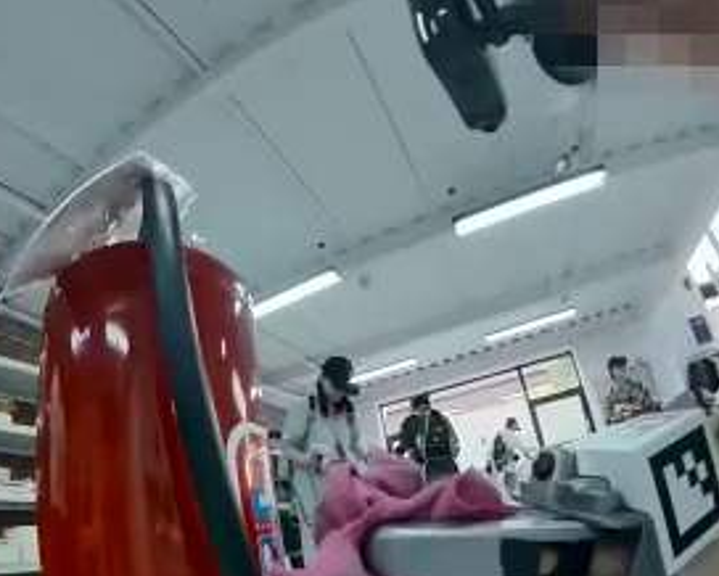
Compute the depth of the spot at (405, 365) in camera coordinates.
5.525 m.
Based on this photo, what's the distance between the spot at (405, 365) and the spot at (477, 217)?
2.985 m.
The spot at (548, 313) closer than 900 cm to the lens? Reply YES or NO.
YES.
